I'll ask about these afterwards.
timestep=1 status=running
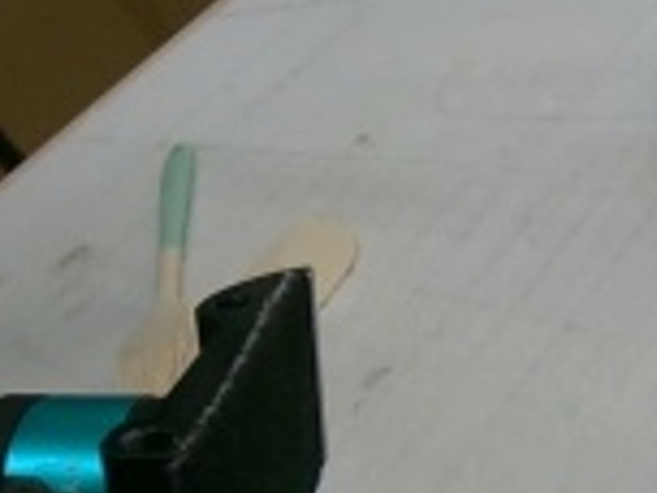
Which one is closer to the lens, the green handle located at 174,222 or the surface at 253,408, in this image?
The surface at 253,408 is closest.
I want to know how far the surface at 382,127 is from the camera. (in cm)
It's roughly 37.7 cm from the lens.
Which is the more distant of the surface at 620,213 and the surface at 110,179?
The surface at 110,179 is further away.
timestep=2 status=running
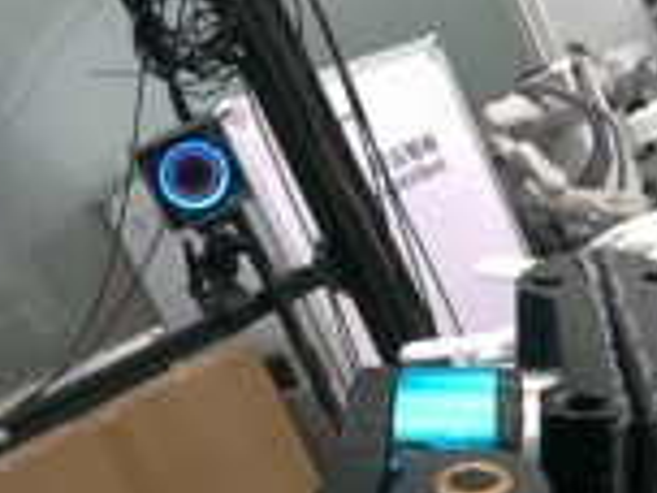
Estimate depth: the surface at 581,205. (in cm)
278.3 cm.
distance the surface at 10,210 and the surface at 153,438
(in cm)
That's roughly 107.9 cm.
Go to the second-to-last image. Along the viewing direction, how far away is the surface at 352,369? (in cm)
It's roughly 26.3 cm from the lens.
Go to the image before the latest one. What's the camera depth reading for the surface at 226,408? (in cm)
Somewhere near 7.6 cm.
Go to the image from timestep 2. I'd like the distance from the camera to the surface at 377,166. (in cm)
About 161.9 cm.
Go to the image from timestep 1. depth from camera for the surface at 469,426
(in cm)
Approximately 21.8 cm.
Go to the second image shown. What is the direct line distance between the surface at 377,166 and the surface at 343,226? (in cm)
approx 15.2 cm
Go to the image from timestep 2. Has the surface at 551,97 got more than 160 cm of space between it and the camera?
yes
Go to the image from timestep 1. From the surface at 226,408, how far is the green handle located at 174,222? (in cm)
Approximately 33.7 cm.
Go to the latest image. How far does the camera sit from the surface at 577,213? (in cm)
280.8 cm.
